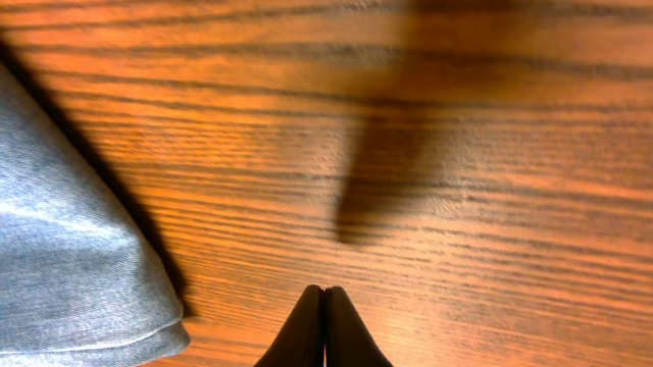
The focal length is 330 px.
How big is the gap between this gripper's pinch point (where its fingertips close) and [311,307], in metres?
0.020

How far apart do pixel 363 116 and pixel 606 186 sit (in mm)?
57

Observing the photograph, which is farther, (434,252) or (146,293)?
(146,293)

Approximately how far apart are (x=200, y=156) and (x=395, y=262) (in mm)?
68

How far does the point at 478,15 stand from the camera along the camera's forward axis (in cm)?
6.2

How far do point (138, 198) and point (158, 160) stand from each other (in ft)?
0.076

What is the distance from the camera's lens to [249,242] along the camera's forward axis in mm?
116

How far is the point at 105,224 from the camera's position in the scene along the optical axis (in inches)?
4.38

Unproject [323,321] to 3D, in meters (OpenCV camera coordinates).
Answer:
(0.000, 0.033, 0.078)

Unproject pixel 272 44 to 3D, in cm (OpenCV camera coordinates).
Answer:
(-1.1, -3.1, 7.5)

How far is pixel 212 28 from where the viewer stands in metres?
0.076

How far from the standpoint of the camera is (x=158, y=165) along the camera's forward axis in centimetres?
10.6

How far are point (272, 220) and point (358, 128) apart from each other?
0.044 meters

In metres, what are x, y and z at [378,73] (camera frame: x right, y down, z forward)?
(0.012, -0.024, 0.073)

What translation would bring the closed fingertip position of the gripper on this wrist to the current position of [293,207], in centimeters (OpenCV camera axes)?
(-0.9, -2.7, 0.7)

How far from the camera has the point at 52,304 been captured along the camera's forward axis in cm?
12.7

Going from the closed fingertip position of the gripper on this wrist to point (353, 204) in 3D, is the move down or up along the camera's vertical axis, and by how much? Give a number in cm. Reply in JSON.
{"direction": "up", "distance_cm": 2.8}

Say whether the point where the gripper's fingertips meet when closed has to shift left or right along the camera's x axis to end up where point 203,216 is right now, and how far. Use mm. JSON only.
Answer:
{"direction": "left", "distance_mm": 41}

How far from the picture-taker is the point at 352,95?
77mm

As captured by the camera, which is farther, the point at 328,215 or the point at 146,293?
the point at 146,293

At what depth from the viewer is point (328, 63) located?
74mm

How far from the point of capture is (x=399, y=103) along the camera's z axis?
0.247 feet

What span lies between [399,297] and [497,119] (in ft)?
0.225
